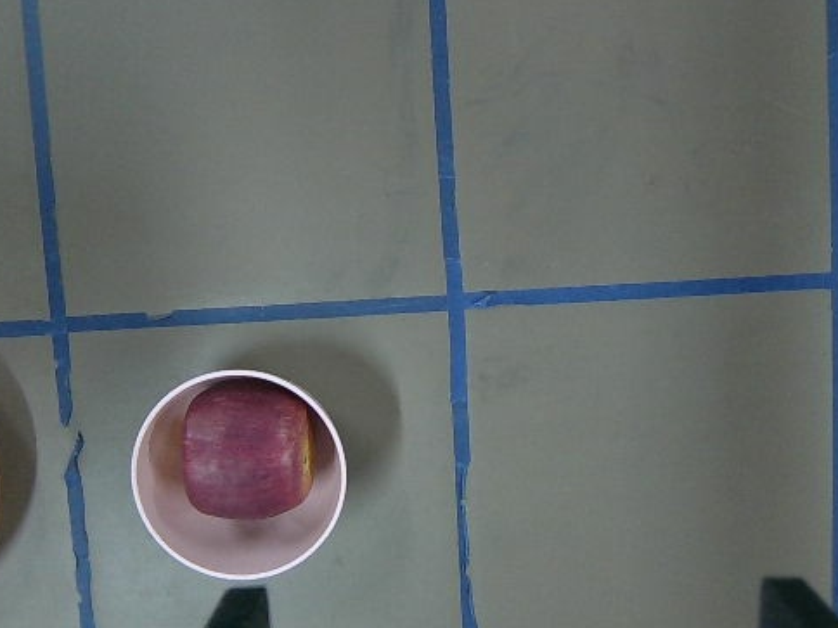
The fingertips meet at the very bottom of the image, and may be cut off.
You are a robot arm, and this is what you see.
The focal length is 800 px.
the apple at [248, 429] L/R of the fingertips: Left.
fingertips to the apple at [248, 429] along approach axis: 0.294 m.
